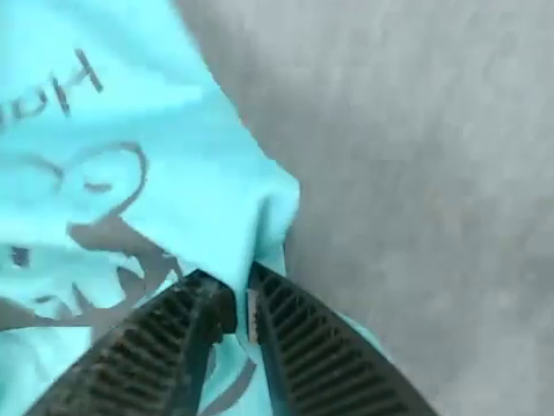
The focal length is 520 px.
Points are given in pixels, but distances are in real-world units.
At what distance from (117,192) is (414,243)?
12.8cm

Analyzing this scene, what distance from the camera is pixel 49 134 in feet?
0.628

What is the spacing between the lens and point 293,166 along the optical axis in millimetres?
228

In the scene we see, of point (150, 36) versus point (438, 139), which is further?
point (438, 139)

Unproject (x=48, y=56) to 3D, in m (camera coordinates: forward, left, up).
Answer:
(0.195, 0.085, 0.056)

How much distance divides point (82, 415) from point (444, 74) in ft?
0.642

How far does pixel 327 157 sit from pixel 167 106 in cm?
7.4

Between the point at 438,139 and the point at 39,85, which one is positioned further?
the point at 438,139

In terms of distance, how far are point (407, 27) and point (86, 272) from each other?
162 millimetres

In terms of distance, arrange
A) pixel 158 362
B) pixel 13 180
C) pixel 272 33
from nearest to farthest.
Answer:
pixel 158 362 < pixel 13 180 < pixel 272 33

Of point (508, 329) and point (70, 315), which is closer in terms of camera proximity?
point (70, 315)

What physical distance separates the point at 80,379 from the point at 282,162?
0.495 ft

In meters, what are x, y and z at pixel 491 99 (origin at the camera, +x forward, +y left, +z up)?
(0.225, -0.091, 0.046)

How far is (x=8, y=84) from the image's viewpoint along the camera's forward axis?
7.73 inches

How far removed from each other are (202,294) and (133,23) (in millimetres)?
122

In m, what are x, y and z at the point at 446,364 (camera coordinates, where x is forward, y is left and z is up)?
(0.238, -0.076, -0.070)

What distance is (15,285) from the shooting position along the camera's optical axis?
0.195m

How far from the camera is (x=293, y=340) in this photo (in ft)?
0.349

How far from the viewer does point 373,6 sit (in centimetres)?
22.1

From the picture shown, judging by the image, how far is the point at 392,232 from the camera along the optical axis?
0.759ft

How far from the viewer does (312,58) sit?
0.223m

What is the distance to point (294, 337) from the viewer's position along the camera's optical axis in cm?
10.7

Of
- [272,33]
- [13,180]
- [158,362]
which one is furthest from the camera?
[272,33]
